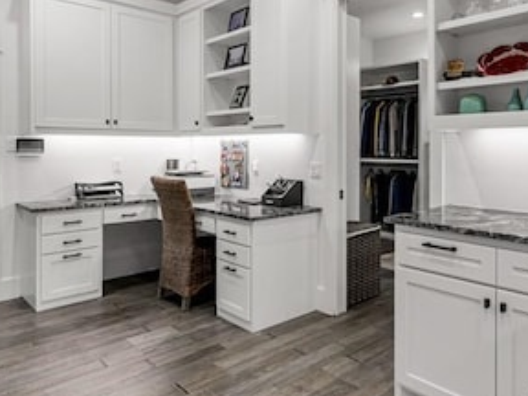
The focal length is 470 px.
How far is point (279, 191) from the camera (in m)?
3.75
